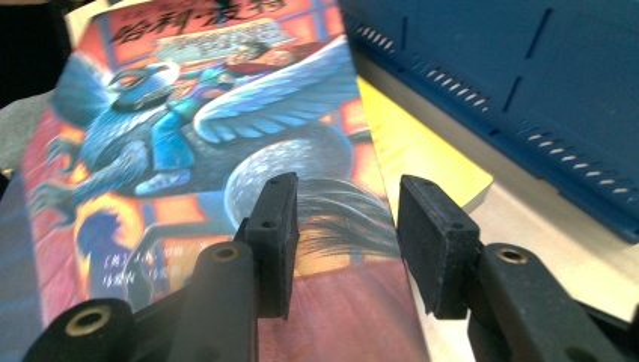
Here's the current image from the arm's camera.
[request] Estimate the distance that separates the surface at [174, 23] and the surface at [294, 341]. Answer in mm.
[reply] 193 millimeters.
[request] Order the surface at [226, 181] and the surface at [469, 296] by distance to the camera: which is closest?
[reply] The surface at [469, 296].
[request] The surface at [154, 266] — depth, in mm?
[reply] 98 millimeters.
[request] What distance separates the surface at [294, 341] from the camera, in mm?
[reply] 79 millimeters.
